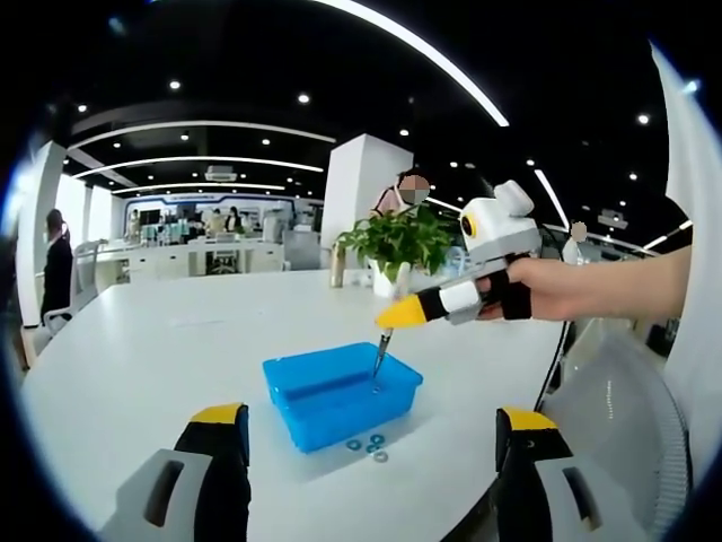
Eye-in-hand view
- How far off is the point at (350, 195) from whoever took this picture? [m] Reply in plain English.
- The distance from the camera to the point at (350, 195) is 2.97 m.
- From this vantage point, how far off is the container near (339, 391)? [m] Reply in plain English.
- From the viewpoint of this photo, the container near (339, 391) is 0.31 m away.
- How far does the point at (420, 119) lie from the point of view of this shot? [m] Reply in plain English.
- Looking through the camera, the point at (420, 119) is about 2.29 m away.
